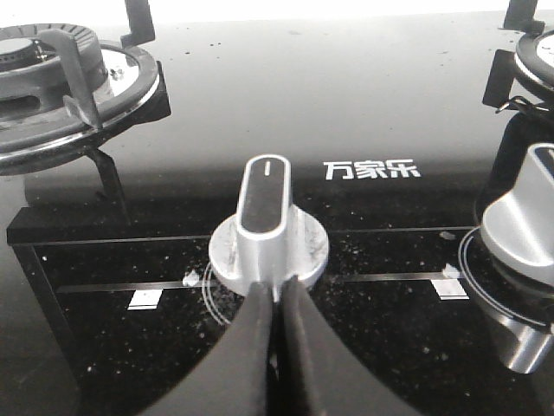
Which is farther away in this picture, the surface at column 470, row 228 or the surface at column 10, row 327?
the surface at column 470, row 228
Which is farther away in this picture, the surface at column 424, row 344 or the surface at column 167, row 250?
the surface at column 167, row 250
Which is farther away in this picture, the surface at column 11, row 328 or the surface at column 499, row 390?
the surface at column 11, row 328
From this vantage point, how far off is the surface at column 332, row 387? (in cm)
around 6.8 cm
How distant is the surface at column 11, row 328 from the surface at column 332, row 387? (in cm)
around 13.7 cm
Taking depth into account, what's the distance between the surface at column 499, row 390 and the surface at column 424, row 344? (in cm)
around 2.4 cm
